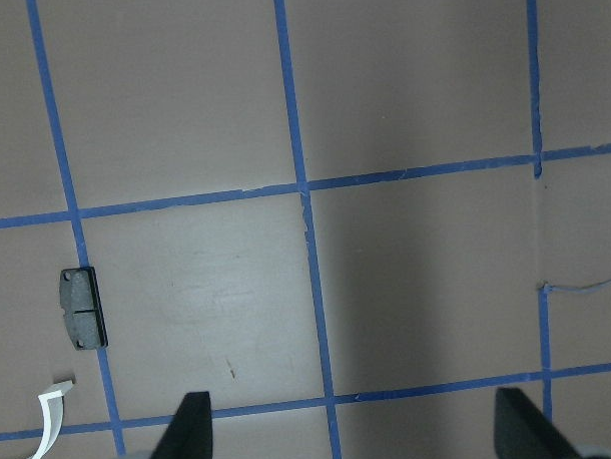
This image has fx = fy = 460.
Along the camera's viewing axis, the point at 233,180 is 18.8 in out.
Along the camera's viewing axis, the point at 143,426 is 20.6 in out.
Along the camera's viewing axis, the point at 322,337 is 19.8 in out.
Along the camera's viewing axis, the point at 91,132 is 18.6 in out.
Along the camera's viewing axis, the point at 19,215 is 19.2 in out.
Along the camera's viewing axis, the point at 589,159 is 18.6 in out.
